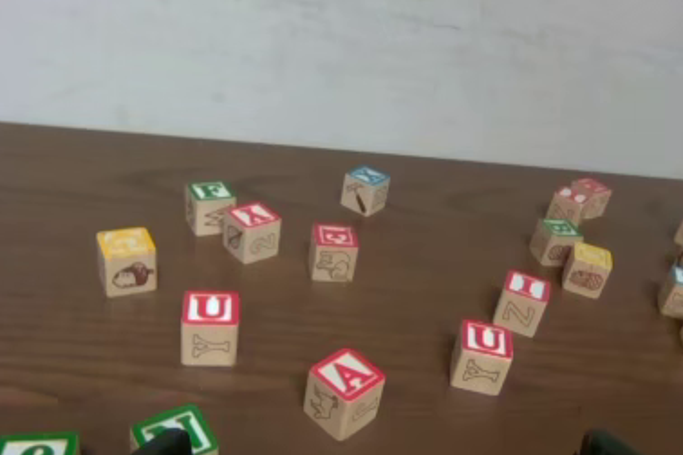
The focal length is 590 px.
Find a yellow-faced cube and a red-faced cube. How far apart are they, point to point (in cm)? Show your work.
Yellow-faced cube: at (129, 273), depth ≈ 36.2 cm
Red-faced cube: at (481, 356), depth ≈ 33.8 cm
Offset in the image plane ≈ 21.8 cm
Depth offset = 36.2 - 33.8 = 2.4 cm
Total distance = √(offset in the image plane² + depth offset²) = √(21.8² + 2.4²) = 21.9 cm
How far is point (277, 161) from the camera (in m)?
0.577
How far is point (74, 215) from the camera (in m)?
0.436
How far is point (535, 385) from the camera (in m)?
0.367
